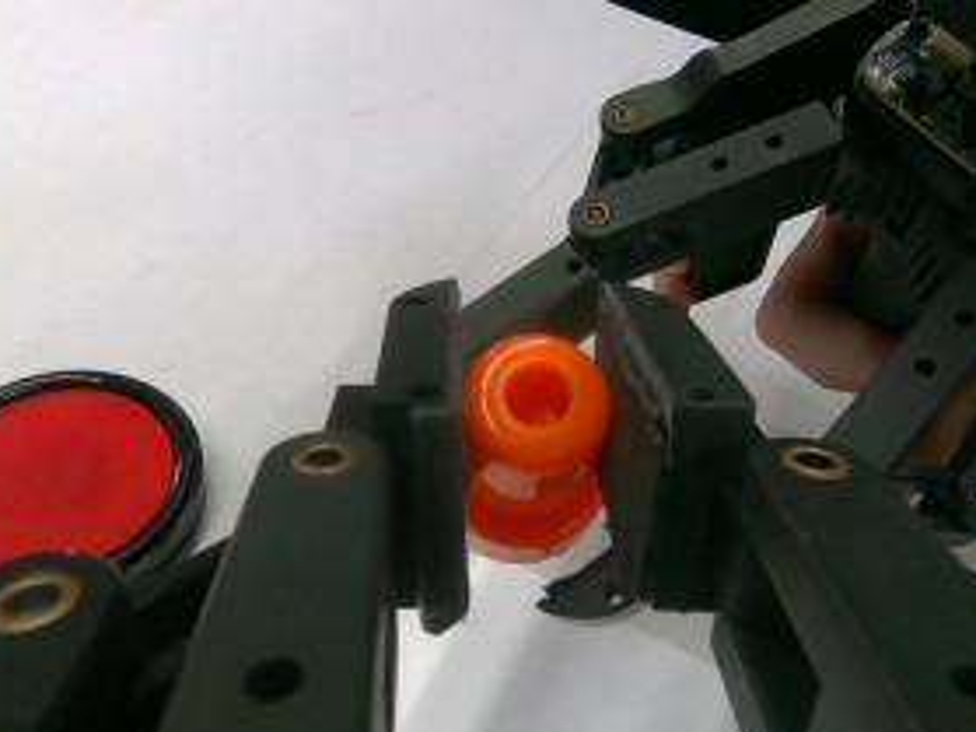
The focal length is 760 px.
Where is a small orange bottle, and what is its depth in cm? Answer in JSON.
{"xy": [533, 383], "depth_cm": 10.5}
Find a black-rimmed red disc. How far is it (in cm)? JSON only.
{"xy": [57, 471], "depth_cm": 19.1}
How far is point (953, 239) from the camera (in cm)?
13.0
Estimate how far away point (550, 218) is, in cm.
30.6
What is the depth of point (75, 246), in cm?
25.5
